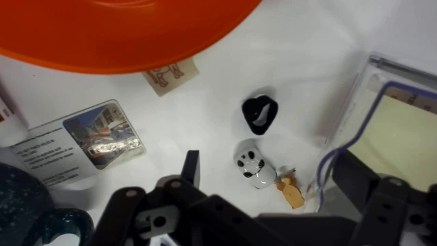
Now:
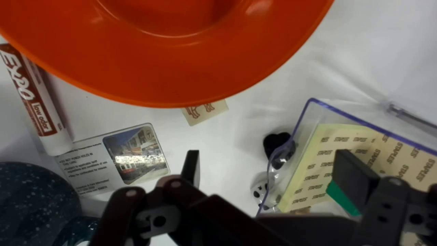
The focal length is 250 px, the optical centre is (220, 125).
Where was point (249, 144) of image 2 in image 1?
[227, 111]
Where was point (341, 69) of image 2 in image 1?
[318, 20]
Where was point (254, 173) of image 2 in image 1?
[237, 142]
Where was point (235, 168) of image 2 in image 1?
[216, 139]
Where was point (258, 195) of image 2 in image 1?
[242, 164]
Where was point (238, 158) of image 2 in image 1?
[218, 128]
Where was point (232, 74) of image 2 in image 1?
[197, 28]
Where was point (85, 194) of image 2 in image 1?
[54, 186]
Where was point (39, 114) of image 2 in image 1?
out of view
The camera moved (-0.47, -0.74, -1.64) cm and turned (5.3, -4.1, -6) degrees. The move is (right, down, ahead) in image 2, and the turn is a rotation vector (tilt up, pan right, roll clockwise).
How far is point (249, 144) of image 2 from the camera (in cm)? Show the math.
Match in image 1: (227, 111)
Lens distortion: small
With the camera's turn undone = (227, 111) rotated by (-5.3, 4.1, 6) degrees = (245, 136)
Shift in y = 136 - 144 = -8 px, too small to triangulate
Depth ≈ 22.7 cm
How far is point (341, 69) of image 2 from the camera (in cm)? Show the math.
Match in image 1: (318, 20)
Lens distortion: small
With the camera's turn undone = (318, 20) rotated by (-5.3, 4.1, 6) degrees = (345, 55)
Shift in y = 55 - 69 = -14 px
Pixels from centre = 55 - 125 = -70 px
Depth = (focal length × move down - pixels from centre × move ahead) / shift = (250 × (-0.74) - (-70) × (-1.64)) / (-14) = (-185 - 114.8) / (-14) = -299.8 / (-14) = 21.4 cm
